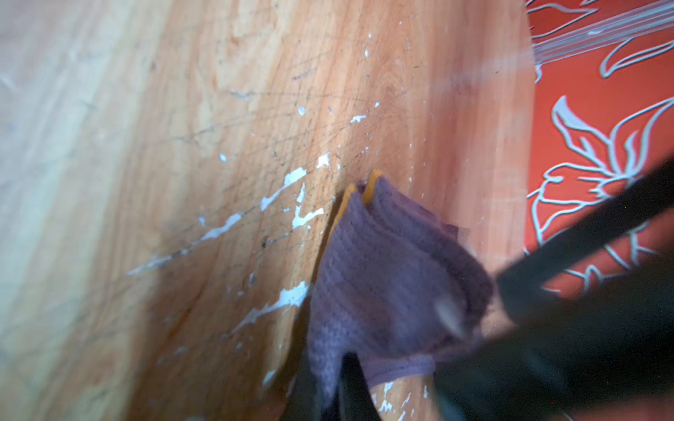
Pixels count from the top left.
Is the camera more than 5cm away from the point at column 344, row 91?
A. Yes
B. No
A.
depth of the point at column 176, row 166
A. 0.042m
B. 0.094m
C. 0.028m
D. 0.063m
D.
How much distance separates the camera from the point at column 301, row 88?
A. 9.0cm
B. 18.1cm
A.
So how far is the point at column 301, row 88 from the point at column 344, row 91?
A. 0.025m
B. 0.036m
A.
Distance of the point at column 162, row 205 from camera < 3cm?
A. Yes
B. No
B.
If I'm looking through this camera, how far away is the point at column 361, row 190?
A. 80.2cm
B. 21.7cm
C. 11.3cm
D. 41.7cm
C.
